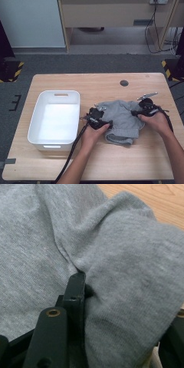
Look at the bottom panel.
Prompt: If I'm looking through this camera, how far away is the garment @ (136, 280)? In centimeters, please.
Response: 6.8cm

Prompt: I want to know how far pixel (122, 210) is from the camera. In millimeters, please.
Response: 100mm

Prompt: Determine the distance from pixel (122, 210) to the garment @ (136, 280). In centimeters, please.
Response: 5.2cm

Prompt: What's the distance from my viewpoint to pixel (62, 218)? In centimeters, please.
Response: 10.4cm

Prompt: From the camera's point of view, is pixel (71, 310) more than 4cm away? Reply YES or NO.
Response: YES

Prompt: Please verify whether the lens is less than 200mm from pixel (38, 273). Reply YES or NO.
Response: YES

